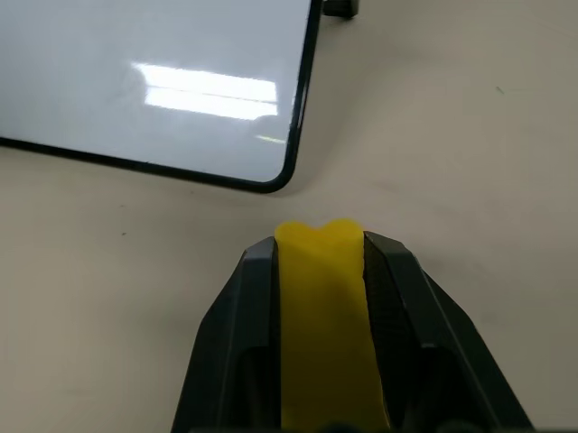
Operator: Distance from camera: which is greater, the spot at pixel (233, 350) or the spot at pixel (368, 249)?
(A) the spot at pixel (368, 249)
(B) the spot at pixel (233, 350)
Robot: (A)
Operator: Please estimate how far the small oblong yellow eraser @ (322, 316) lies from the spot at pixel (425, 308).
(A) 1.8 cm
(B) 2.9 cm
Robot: (B)
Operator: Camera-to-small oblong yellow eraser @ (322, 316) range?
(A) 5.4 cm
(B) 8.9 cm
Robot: (B)
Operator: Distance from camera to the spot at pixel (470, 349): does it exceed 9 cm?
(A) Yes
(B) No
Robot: (B)
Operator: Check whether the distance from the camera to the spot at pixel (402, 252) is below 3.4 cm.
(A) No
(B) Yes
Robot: (A)
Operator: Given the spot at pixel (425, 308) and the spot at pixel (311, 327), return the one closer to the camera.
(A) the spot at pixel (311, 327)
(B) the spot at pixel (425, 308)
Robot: (B)
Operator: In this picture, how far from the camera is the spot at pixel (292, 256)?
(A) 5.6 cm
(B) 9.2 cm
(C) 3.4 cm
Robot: (B)
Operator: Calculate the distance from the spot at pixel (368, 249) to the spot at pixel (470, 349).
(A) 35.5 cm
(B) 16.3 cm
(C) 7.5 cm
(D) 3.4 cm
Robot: (D)
